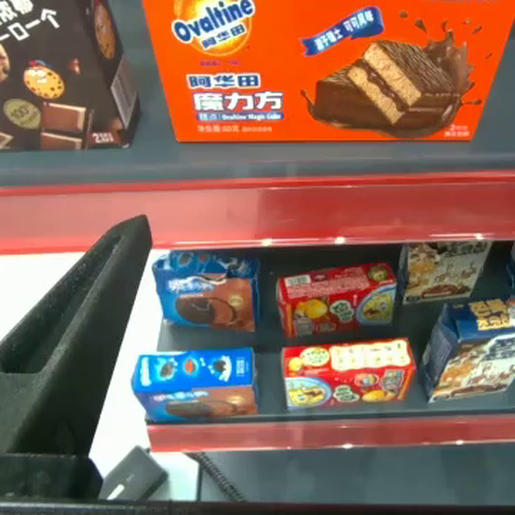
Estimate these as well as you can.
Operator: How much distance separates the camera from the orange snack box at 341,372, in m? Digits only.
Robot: 0.430
